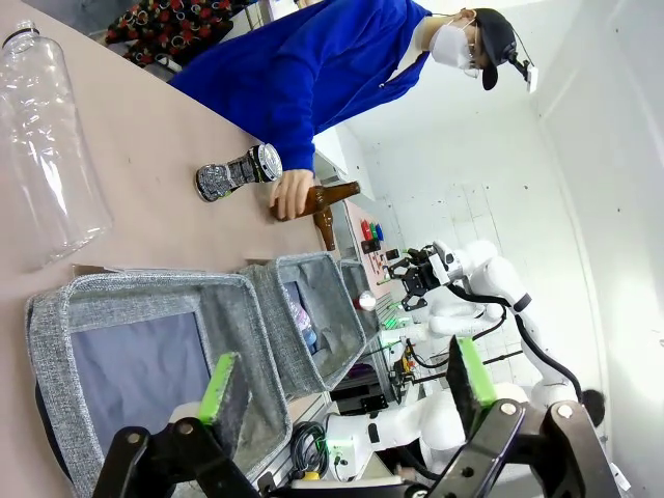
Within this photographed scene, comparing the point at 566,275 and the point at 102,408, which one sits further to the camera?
the point at 566,275

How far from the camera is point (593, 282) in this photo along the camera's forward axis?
2.65 meters

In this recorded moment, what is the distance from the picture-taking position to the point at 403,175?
3398 mm

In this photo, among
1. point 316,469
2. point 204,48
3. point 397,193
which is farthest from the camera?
point 397,193

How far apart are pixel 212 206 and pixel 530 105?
11.323ft

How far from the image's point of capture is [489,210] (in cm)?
311.3

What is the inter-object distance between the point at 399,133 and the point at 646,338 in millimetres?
2751

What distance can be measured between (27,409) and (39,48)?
30.9 cm

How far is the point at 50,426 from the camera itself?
22.0 cm

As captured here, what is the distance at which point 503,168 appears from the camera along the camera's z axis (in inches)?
121.32

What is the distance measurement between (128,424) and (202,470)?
0.31 meters

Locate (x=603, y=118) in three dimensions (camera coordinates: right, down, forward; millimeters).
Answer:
(1977, -992, 2118)

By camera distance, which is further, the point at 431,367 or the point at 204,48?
the point at 431,367

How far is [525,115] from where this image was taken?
3022 mm

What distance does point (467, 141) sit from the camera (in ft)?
10.51

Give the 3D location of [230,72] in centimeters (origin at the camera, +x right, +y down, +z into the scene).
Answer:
(-25.0, -44.8, 82.8)

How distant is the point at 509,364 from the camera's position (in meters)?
2.75
